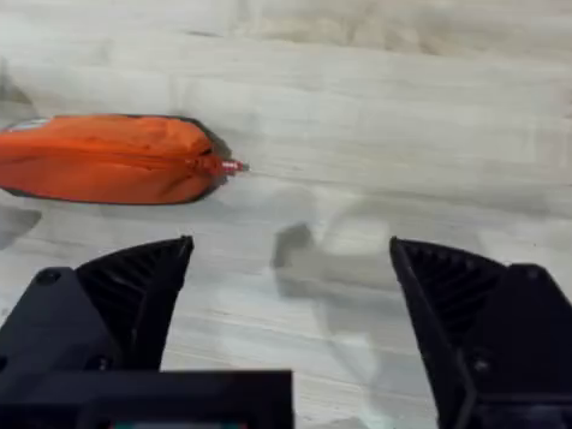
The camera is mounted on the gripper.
Q: Pixel <400, 43> — depth?
A: 16.3 inches
Q: How far is pixel <228, 341> from me, looking through this camera?
A: 17.3 inches
Q: Is the camera more than 30 inches away from pixel <537, 43>? Write 1 for yes and 0 for no.
A: 0
Q: How far away from the viewer does pixel <481, 36> sit?
A: 16.0 inches
